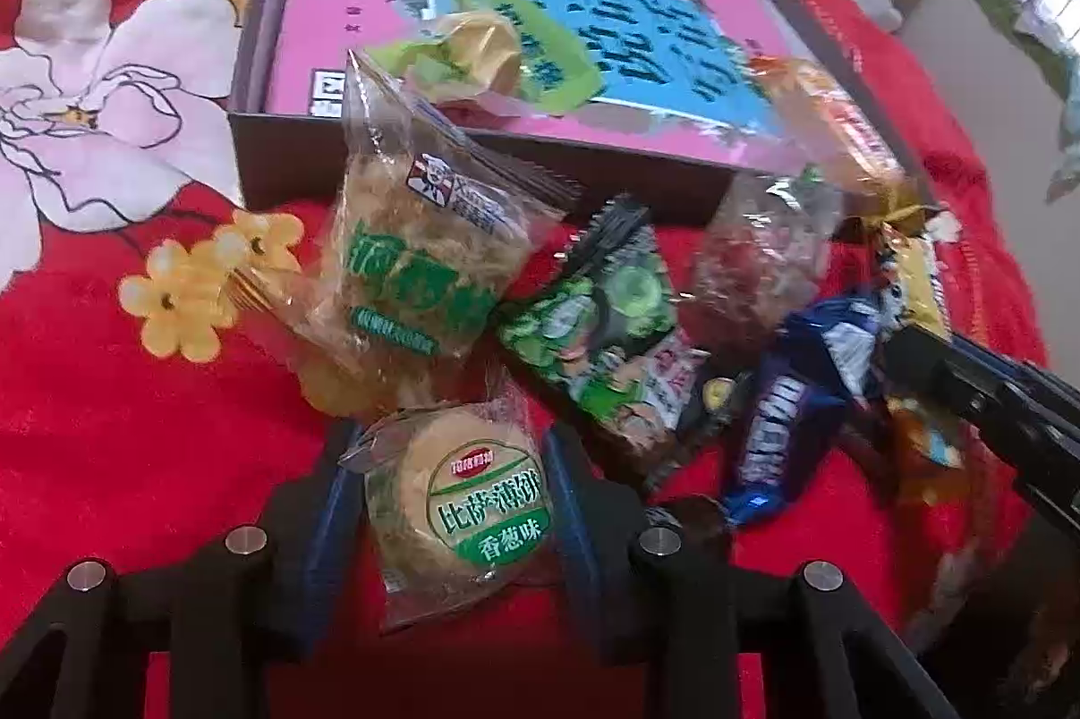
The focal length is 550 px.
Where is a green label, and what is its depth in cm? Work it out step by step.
Position in the image: (369, 320)
Opposite edges: (350, 312), (436, 352)
Size in pixels = √((436 - 350)² + (352 - 312)²) = 95 px
Physical size ≈ 1.9 cm
Distance from the camera = focal length · physical size / size in pixels = 550 · 1.9 / 95 = 11.0 cm
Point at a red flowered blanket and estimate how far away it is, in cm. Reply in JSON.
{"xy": [5, 373], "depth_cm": 9.6}
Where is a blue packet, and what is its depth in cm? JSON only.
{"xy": [811, 376], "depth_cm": 11.7}
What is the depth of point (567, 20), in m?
0.22
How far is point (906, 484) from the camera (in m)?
0.14
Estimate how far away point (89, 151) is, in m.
0.12
